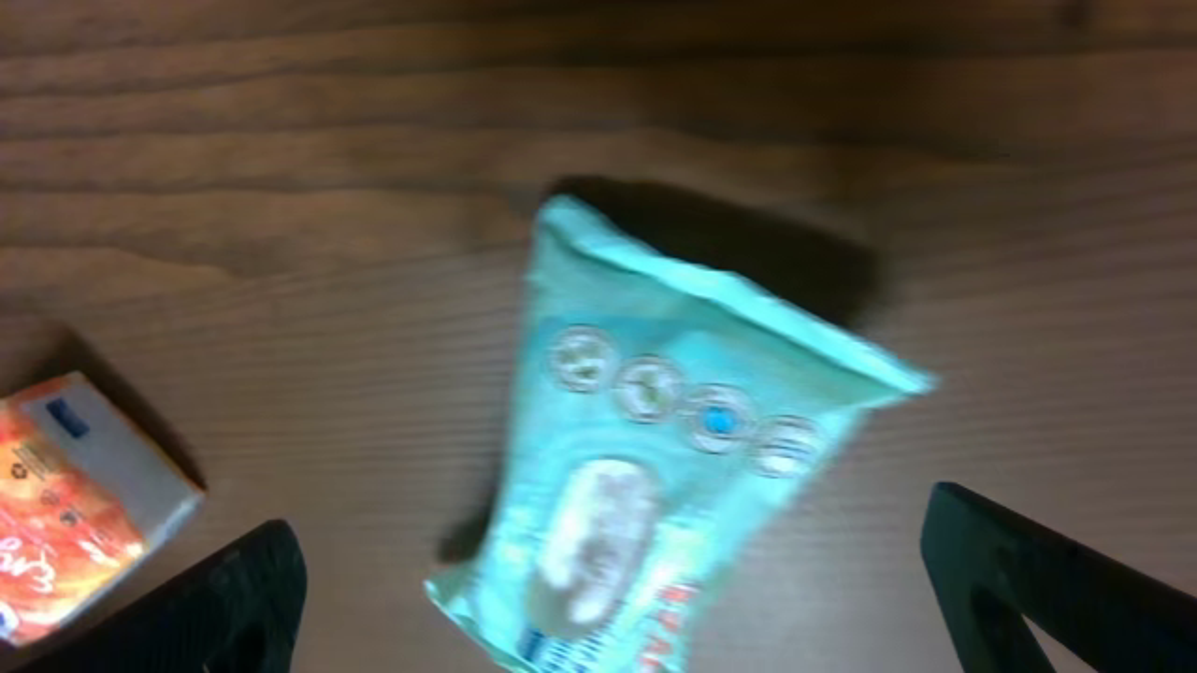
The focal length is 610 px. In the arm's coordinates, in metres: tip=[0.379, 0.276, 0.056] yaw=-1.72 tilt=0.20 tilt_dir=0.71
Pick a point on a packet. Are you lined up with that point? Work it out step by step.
Packet: pixel (696, 395)
Spot straight below the gripper: (617, 459)
Offset right in the image ≈ 0.016 m
Offset up in the image ≈ 0.015 m
Image right, in the arm's axes = (cos(yaw), sin(yaw)) = (cos(-1.72), sin(-1.72)) = (-0.149, -0.989)
Image up, in the arm's axes = (-sin(yaw), cos(yaw)) = (0.989, -0.149)
Move = offset right × image right + offset up × image up = 0.016 × (-0.149, -0.989) + 0.015 × (0.989, -0.149) = (0.012, -0.018) m
New position = tip + move = (0.379, 0.276) + (0.012, -0.018) = (0.391, 0.258) m
Distance to move = √(0.012² + (-0.018)²) = 0.022 m
Lined up (within 0.02 m)? 0.022 ≥ 0.02, so no
